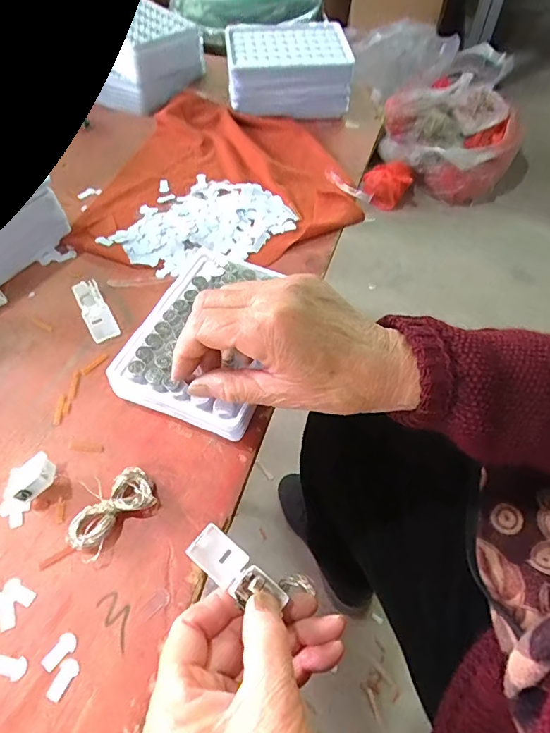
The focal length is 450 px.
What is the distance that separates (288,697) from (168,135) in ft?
1.677

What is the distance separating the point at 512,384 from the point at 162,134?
0.439m

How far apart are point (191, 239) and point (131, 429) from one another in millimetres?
183

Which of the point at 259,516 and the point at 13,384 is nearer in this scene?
the point at 13,384

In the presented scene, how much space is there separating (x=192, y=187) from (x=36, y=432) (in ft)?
0.898

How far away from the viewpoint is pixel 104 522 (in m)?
0.259

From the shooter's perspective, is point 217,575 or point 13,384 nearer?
point 217,575

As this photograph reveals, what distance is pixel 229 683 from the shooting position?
0.212m

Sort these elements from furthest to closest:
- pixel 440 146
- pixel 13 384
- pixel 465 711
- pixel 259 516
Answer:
pixel 440 146
pixel 259 516
pixel 13 384
pixel 465 711

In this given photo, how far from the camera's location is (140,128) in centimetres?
50.8

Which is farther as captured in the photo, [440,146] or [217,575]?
[440,146]

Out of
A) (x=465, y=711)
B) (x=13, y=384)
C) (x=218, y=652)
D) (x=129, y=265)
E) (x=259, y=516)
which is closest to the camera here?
(x=218, y=652)

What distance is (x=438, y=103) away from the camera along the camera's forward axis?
4.010ft

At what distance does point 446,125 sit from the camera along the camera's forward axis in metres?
1.230

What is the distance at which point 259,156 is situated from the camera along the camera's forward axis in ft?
1.510

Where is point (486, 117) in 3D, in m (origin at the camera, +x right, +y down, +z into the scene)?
(0.556, -0.656, 1.191)

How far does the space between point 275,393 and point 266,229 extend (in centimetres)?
20.6

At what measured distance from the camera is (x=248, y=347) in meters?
0.240

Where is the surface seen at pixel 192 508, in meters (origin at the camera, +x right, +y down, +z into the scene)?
(-0.050, 0.086, 0.273)

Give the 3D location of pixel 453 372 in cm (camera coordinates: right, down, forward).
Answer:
(10.1, 0.3, 25.7)

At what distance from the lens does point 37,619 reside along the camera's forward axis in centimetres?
24.1

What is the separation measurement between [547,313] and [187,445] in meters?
1.221

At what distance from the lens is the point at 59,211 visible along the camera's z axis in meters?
0.381
